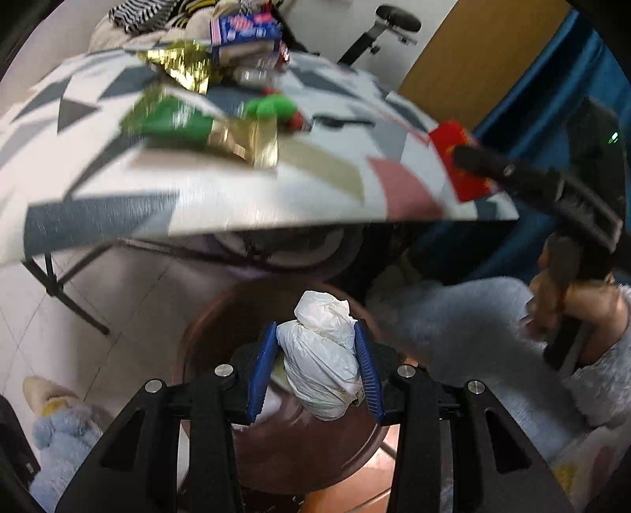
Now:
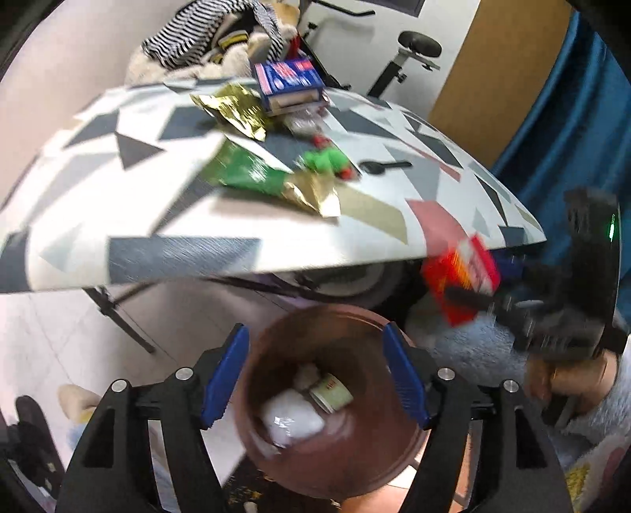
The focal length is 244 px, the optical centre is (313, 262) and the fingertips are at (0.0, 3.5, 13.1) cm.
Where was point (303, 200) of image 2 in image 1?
[231, 148]
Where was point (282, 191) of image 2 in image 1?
[207, 137]
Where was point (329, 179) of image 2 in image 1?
[271, 127]
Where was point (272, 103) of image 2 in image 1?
[221, 54]
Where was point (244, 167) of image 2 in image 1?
[167, 110]
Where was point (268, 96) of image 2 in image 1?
[218, 47]
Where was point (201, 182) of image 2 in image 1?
[125, 135]
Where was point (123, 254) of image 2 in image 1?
[39, 221]
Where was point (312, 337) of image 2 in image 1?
[261, 311]
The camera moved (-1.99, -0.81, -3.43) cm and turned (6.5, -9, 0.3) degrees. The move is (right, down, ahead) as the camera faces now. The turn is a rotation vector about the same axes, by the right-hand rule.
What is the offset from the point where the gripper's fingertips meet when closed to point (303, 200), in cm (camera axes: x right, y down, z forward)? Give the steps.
In image 1: (231, 148)
Lens distortion: too large to triangulate
Depth by eye ≈ 18.3 cm
Right of the camera = (x - centre x) * depth / focal length = (303 - 313) * 18.3 / 244 = -0.8 cm
Down from the camera = (y - centre y) * depth / focal length = (200 - 262) * 18.3 / 244 = -4.7 cm
From the fingertips = (right, down, depth) - fingertips = (-0.8, -4.7, 18.3) - (0.0, 3.5, 13.1) = (-0.8, -8.2, 5.2) cm
Would closing now pinch that exact spot? no
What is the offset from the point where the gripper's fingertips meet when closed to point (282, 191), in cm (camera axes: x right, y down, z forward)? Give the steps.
In image 1: (207, 137)
Lens distortion: too large to triangulate
Depth by eye ≈ 17.2 cm
Right of the camera ≈ -2.3 cm
Down from the camera ≈ -5.2 cm
From the fingertips = (right, down, depth) - fingertips = (-2.3, -5.2, 17.2) - (0.0, 3.5, 13.1) = (-2.3, -8.7, 4.1) cm
Would closing now pinch that exact spot? no
